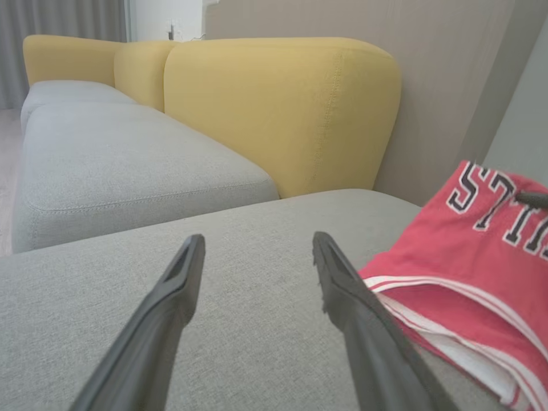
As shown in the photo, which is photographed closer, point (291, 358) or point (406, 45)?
point (291, 358)

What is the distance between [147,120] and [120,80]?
4.725ft

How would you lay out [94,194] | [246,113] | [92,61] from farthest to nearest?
1. [92,61]
2. [246,113]
3. [94,194]

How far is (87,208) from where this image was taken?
1.553ft

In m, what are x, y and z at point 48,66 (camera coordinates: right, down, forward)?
(-1.770, -1.099, 2.067)

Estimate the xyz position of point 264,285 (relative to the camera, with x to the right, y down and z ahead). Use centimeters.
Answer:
(-0.9, 8.0, 27.5)

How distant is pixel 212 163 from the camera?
2.263ft

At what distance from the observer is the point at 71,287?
0.239m

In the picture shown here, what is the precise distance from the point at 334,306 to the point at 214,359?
153 mm

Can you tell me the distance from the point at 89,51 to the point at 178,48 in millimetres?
1454

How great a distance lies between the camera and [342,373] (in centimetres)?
20.4

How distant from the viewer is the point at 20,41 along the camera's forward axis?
2.481 m

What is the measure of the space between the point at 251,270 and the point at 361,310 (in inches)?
9.11

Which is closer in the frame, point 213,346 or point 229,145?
point 213,346

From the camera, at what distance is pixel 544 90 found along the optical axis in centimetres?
73.5

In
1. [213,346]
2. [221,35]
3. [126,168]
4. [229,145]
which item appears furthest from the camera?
[221,35]

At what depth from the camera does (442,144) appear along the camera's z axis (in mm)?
756

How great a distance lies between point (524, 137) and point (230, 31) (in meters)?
1.345

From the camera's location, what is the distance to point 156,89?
1.503 metres

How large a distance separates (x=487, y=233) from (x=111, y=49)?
282.6 centimetres

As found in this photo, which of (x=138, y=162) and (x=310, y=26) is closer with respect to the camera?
(x=138, y=162)

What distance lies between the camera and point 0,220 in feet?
3.061

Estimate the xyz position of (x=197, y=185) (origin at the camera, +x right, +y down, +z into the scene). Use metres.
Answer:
(-0.167, -0.043, 0.602)
